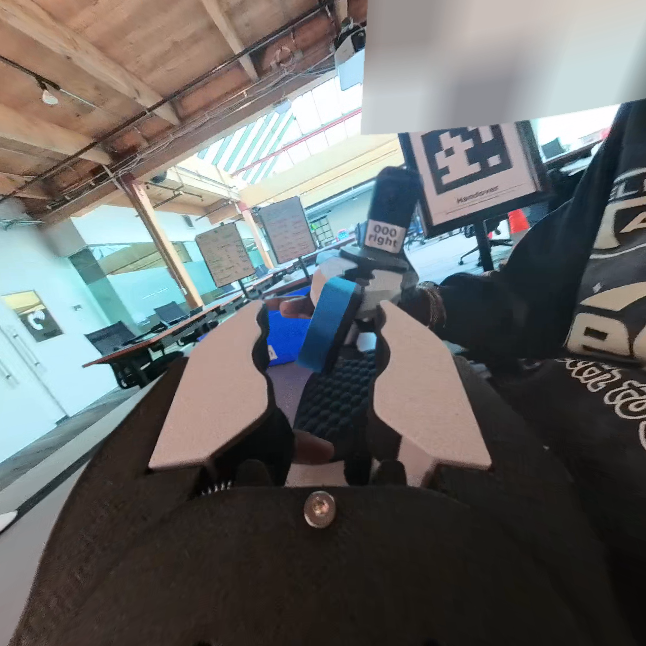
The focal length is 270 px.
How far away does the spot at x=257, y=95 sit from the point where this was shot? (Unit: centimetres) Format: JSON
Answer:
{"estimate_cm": 361.6}
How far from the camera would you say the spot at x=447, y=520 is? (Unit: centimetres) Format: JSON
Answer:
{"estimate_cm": 4.8}
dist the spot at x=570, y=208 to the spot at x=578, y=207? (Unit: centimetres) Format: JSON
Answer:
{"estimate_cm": 1.7}
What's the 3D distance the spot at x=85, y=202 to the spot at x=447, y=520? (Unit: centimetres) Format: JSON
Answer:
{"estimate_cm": 613.9}
